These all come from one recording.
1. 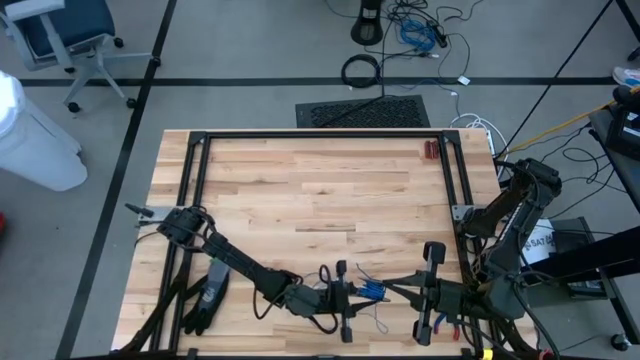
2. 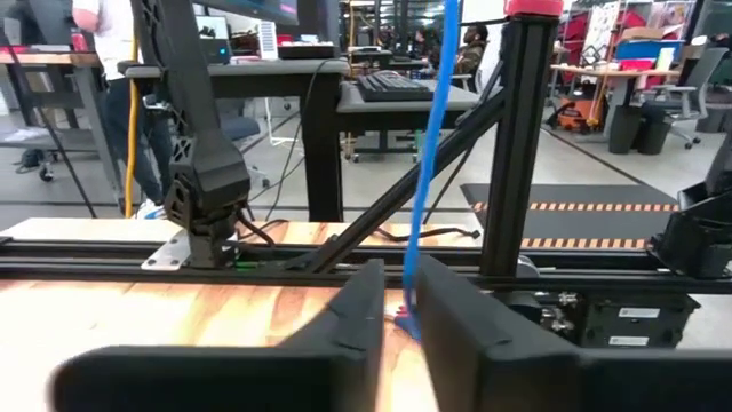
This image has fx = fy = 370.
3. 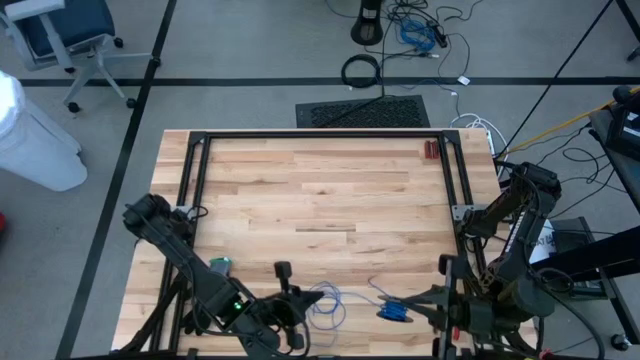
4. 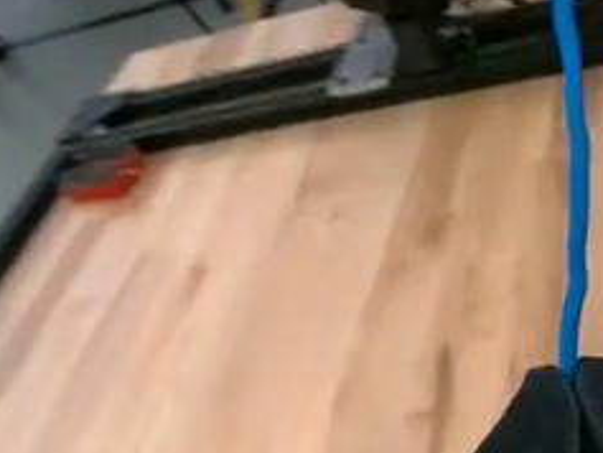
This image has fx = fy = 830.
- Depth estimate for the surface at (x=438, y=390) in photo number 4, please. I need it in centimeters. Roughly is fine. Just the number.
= 42
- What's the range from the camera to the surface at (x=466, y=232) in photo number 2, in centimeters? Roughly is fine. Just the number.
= 57
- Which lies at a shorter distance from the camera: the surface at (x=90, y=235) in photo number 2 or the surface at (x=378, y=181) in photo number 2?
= surface at (x=90, y=235) in photo number 2
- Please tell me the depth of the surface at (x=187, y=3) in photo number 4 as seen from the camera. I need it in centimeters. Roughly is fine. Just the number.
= 288
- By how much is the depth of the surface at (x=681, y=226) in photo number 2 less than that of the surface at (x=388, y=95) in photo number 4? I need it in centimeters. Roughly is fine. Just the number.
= 19
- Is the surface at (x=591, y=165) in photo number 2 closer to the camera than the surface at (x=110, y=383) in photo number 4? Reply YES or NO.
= NO
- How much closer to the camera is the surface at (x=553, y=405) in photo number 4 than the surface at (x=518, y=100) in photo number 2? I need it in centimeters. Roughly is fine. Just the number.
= 27
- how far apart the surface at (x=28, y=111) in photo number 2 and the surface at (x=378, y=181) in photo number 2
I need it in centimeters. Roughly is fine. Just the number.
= 259
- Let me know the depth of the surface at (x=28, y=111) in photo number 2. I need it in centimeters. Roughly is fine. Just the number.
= 265
